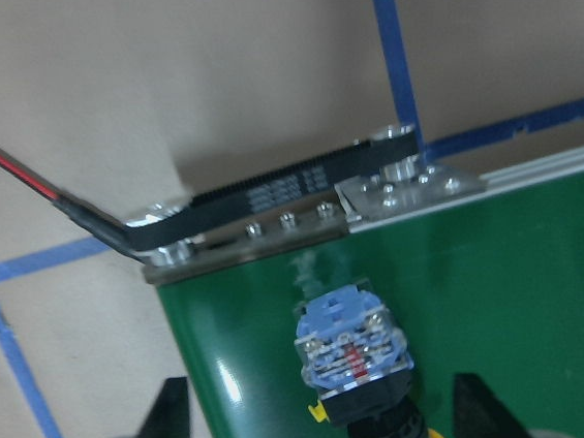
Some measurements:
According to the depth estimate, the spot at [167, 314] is 19 cm from the camera.
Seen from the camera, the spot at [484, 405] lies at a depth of 13 cm.
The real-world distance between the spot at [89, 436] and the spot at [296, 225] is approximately 20 cm.
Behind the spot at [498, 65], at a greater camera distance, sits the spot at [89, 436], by 4 cm.
